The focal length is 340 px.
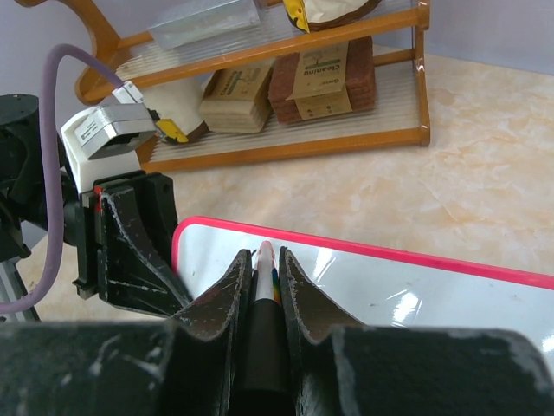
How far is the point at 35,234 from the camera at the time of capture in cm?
62.7

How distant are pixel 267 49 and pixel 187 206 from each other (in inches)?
10.41

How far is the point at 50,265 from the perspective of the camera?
0.182 meters

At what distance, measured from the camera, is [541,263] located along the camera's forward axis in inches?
12.97

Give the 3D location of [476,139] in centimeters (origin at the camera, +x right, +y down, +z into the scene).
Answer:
(25.2, -9.0, 42.5)

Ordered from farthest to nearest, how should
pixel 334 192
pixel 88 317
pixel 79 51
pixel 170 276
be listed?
pixel 88 317, pixel 334 192, pixel 170 276, pixel 79 51

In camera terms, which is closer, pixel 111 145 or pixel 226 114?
pixel 111 145

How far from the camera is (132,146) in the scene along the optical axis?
26.1 centimetres

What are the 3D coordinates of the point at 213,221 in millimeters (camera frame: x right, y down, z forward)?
(-48, 8, 255)

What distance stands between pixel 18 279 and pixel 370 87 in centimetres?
65.8

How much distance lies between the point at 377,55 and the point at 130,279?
1.598 ft

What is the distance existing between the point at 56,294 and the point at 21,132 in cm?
38.0

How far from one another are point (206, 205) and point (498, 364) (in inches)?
20.15

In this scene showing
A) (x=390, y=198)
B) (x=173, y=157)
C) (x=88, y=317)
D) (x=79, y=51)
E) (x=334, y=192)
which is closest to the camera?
(x=79, y=51)

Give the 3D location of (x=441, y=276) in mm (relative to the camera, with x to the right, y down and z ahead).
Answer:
(88, 36, 182)

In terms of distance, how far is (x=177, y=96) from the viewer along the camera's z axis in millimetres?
523

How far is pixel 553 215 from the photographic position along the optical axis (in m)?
0.349

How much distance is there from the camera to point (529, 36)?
0.437 metres

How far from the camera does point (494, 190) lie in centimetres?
38.4

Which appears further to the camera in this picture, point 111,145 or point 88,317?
point 88,317

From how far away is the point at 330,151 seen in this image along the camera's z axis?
18.79 inches

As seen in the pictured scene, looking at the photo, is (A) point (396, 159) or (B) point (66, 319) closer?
(A) point (396, 159)

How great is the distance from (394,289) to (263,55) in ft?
1.060
